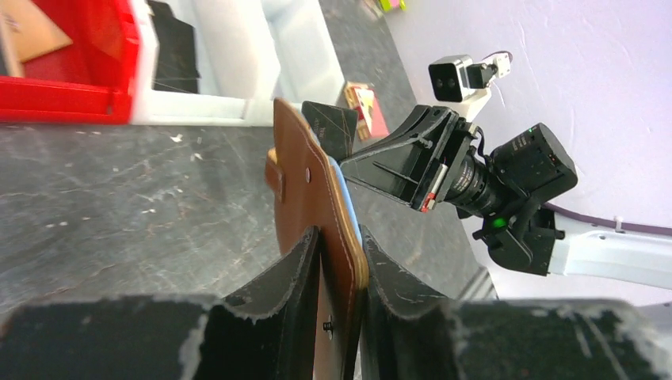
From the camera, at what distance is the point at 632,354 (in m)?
0.031

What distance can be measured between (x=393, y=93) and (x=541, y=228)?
445mm

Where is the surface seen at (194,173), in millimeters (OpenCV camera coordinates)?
(-141, -16, 326)

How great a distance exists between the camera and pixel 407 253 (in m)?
0.568

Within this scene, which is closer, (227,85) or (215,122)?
(215,122)

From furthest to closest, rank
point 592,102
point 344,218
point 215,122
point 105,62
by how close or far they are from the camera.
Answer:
point 592,102 > point 215,122 > point 105,62 > point 344,218

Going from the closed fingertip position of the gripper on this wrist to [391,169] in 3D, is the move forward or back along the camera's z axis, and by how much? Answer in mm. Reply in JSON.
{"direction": "forward", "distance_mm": 169}

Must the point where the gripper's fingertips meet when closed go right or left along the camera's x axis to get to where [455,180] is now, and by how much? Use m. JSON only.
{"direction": "right", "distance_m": 0.113}

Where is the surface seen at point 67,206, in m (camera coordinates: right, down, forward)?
(-0.198, 0.011, 0.245)

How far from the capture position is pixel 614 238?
0.341m

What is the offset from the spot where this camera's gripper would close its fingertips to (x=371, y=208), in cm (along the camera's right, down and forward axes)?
(4.8, 0.9, 38.1)

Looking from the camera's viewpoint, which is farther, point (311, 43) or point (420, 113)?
point (311, 43)

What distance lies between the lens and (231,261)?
32.9cm

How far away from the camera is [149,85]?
262 millimetres

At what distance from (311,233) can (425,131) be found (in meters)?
0.216

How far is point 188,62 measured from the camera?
0.351m

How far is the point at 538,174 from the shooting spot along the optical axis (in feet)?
1.087

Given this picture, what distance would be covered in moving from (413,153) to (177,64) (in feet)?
0.819

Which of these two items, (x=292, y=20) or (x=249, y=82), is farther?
(x=292, y=20)

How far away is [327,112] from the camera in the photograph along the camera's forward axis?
0.943 ft

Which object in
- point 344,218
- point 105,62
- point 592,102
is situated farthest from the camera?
point 592,102

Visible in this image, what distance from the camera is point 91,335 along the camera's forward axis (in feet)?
0.104

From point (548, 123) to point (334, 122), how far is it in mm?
584

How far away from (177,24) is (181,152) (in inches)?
5.61

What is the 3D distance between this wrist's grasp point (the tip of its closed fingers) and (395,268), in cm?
5.6

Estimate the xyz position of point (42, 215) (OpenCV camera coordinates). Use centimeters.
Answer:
(-20.5, 1.7, 23.3)

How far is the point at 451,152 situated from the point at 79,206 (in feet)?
1.019
